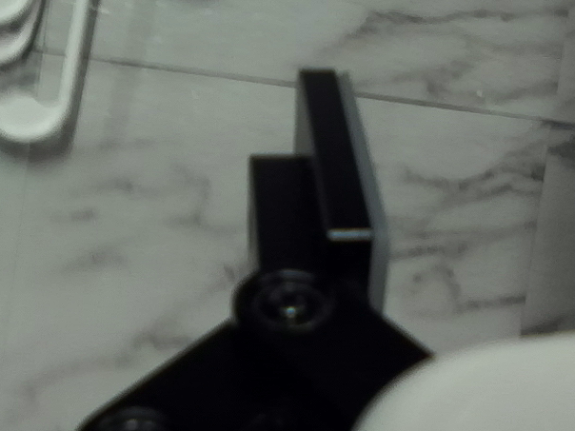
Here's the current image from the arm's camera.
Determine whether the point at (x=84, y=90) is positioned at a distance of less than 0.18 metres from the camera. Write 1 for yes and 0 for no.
0
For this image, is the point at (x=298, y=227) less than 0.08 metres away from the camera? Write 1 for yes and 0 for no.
0
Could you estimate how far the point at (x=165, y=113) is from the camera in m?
about 0.432 metres
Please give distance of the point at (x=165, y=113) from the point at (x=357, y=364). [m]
about 0.345 metres
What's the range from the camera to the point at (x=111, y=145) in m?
about 0.420 metres
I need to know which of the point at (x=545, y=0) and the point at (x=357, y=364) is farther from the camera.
the point at (x=545, y=0)
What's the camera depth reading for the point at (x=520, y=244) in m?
about 0.582 metres
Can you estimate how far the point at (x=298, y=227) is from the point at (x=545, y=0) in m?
about 0.478 metres
